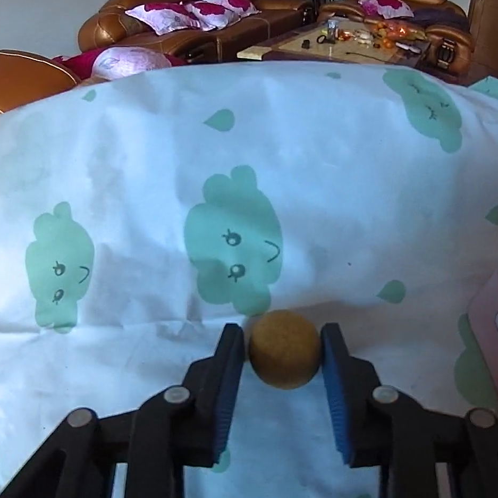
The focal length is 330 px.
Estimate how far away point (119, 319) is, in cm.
12.8
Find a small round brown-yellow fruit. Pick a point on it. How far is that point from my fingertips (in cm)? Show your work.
Where the fingertips would meet: pixel (279, 336), depth: about 13.1 cm
Small round brown-yellow fruit: pixel (285, 349), depth: about 10.4 cm
Ahead = object depth - fingertip depth = 10.4 - 13.1 = -2.7 cm
Right of the fingertips: about 0.2 cm
Down from the fingertips: about -0.3 cm
Straight-line distance = sqrt(ahead^2 + right^2 + down^2) = sqrt((-2.7)^2 + 0.2^2 + (-0.3)^2) = 2.7 cm
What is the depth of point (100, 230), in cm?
14.1
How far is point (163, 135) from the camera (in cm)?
13.9
